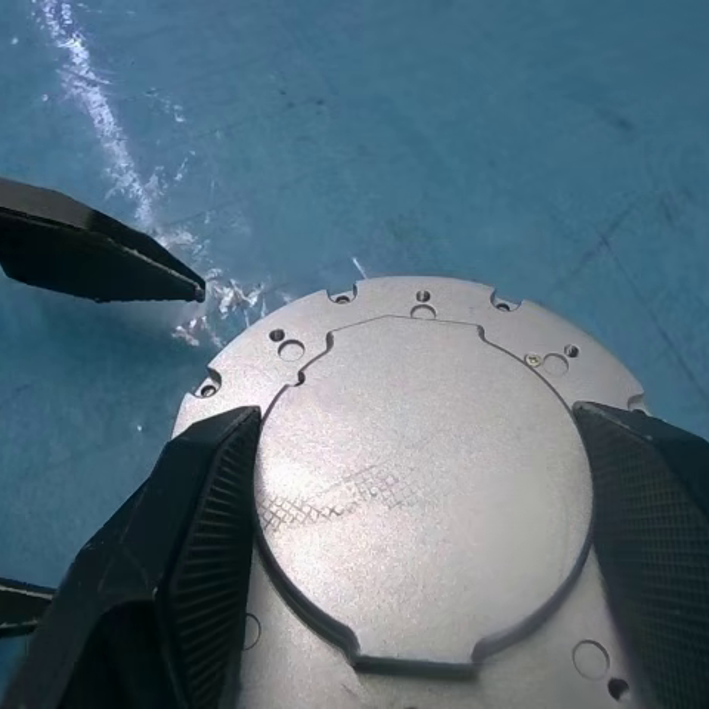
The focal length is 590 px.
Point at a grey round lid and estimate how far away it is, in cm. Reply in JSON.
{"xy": [424, 473], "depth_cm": 9.6}
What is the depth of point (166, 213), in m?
0.190
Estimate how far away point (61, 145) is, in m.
0.208
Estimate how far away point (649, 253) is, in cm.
17.4
